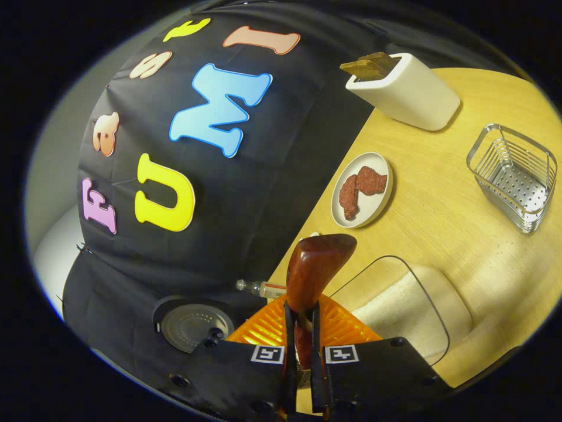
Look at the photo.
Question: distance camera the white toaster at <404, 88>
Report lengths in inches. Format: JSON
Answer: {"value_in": 6.9}

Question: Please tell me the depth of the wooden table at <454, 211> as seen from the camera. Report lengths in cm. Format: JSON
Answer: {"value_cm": 19.0}

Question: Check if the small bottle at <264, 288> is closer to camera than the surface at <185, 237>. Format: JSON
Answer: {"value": true}

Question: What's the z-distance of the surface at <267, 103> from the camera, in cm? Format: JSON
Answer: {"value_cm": 55.3}

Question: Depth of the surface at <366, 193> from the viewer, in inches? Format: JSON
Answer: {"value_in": 16.1}

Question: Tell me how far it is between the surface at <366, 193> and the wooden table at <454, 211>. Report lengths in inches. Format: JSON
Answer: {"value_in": 9.1}

